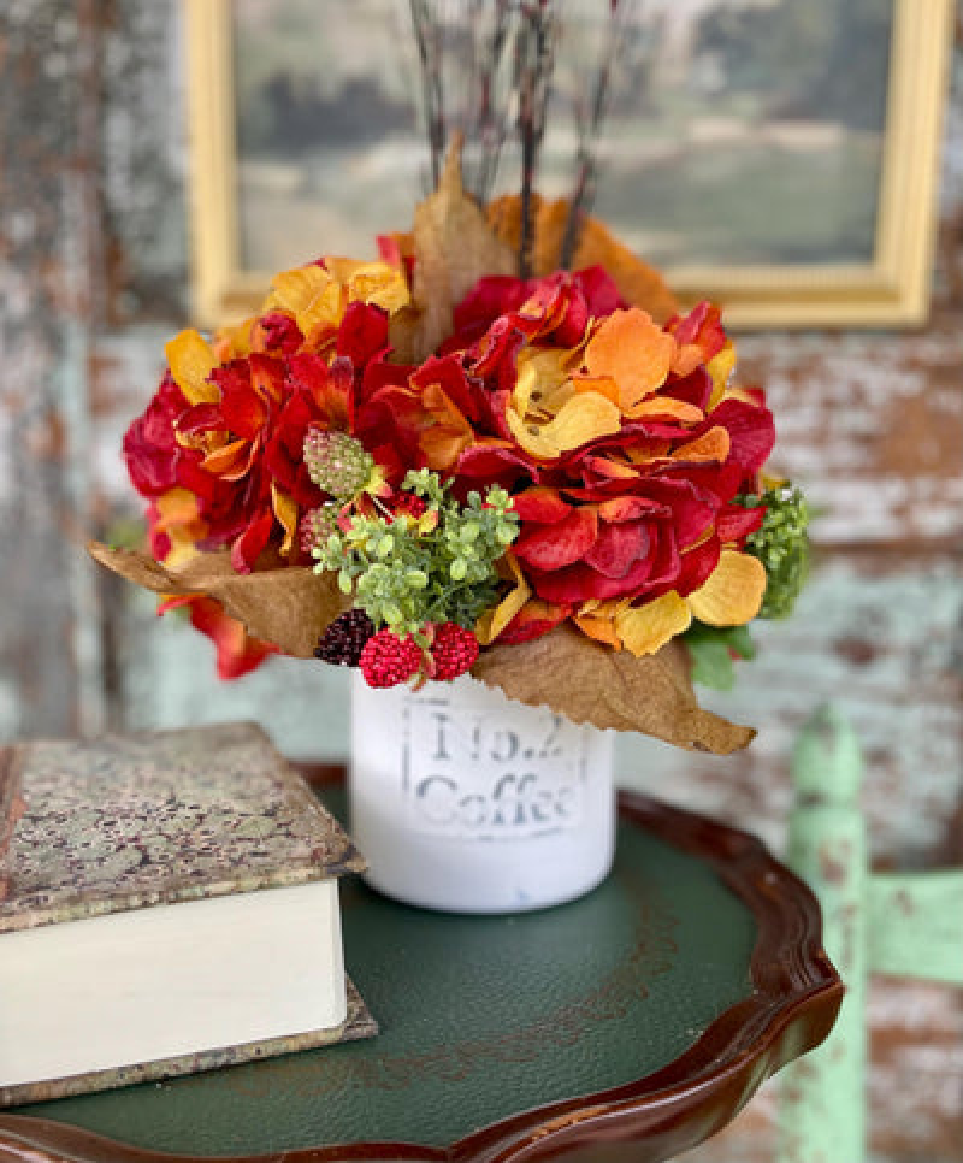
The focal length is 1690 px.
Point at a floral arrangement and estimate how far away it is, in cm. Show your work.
Position in the image: (473, 475)
Opposite edges: (131, 427), (800, 523)
Size in pixels = √((800 - 131)² + (523 - 427)²) = 676 px
True size ≈ 24.8 cm
Depth = focal length × true size / size in pixels = 1690 × 24.8 / 676 = 62.0 cm
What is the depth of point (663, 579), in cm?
60.5
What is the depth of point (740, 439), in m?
0.64
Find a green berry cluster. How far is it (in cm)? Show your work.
Position in the image: (424, 557)
Opposite edges: (316, 571), (518, 526)
Size in pixels = √((518 - 316)² + (571 - 526)²) = 207 px
True size ≈ 7.3 cm
Depth = focal length × true size / size in pixels = 1690 × 7.3 / 207 = 59.6 cm
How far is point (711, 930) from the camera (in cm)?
70.8
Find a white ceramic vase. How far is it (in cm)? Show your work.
Position in the image: (477, 798)
Opposite edges: (352, 752), (612, 848)
Size in pixels = √((612 - 352)² + (848 - 752)²) = 277 px
True size ≈ 11.4 cm
Depth = focal length × true size / size in pixels = 1690 × 11.4 / 277 = 69.6 cm
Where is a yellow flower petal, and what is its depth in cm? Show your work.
Position in the image: (566, 427)
Opposite edges: (516, 439), (617, 412)
Size in pixels = √((617 - 516)² + (439 - 412)²) = 105 px
True size ≈ 3.7 cm
Depth = focal length × true size / size in pixels = 1690 × 3.7 / 105 = 59.6 cm
